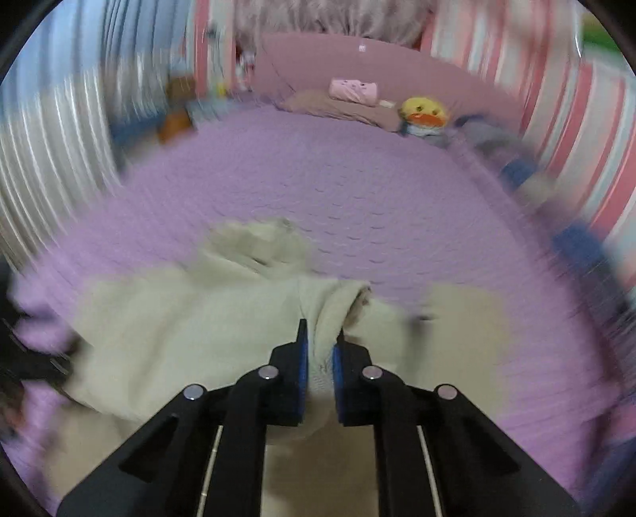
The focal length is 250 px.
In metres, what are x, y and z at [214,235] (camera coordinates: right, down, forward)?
(-0.167, -0.042, 0.368)

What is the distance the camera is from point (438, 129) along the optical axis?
1172 mm

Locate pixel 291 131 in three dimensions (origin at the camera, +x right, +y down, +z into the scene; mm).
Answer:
(-115, -538, 906)

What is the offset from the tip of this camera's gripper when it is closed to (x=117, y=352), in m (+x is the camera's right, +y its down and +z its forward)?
(-0.260, 0.081, 0.090)

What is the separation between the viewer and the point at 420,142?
108.3 centimetres

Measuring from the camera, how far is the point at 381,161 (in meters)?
0.801

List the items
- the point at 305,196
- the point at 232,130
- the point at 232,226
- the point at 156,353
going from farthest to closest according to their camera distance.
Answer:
1. the point at 232,130
2. the point at 305,196
3. the point at 232,226
4. the point at 156,353

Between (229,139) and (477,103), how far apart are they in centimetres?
157.3

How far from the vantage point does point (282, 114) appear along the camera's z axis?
1088 mm

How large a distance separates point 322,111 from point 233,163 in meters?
0.773

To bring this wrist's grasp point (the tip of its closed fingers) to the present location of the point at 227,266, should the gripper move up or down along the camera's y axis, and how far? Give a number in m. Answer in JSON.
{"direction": "up", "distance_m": 0.030}

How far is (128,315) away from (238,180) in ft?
1.475

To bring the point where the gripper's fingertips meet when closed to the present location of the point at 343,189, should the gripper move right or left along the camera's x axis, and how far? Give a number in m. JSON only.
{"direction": "right", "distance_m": 0.063}

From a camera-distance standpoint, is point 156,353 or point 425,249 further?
point 425,249

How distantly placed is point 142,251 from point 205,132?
2.339 feet

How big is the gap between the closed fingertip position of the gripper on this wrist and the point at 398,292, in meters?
0.321

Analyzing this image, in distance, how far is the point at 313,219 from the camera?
524 mm

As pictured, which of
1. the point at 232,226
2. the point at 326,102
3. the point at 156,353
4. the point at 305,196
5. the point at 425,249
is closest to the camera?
the point at 156,353

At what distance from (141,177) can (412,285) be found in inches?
31.63

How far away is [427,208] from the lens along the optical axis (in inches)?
24.76

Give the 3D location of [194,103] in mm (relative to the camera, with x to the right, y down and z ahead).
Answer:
(-952, -1214, 1413)

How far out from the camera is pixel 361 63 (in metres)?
1.170

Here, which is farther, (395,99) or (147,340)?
(395,99)

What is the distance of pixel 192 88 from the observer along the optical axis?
1.482 metres

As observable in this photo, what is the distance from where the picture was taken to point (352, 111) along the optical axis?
3.868ft

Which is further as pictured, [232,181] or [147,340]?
[232,181]

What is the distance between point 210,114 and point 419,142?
139.4 cm
